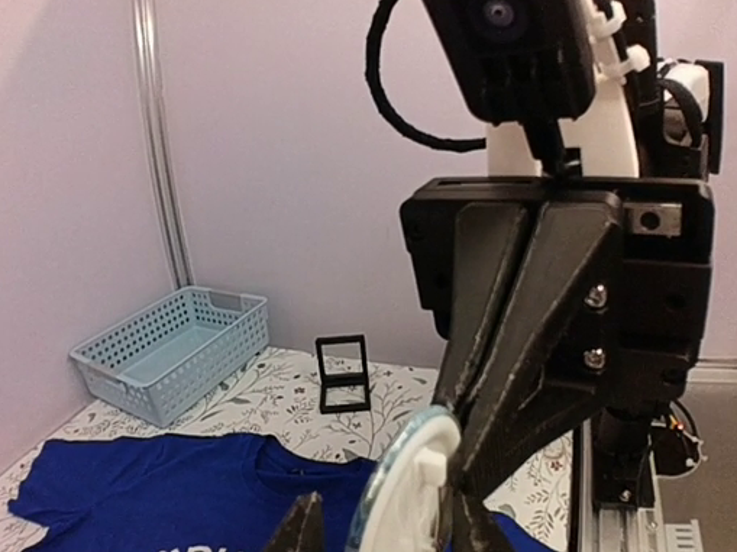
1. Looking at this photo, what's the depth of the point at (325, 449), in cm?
Estimated at 59.0 cm.
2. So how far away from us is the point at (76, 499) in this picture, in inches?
Close to 19.6 in.
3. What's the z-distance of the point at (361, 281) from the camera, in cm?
80.8 cm from the camera.
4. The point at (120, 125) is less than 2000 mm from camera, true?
Yes
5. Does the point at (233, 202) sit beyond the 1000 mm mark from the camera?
No
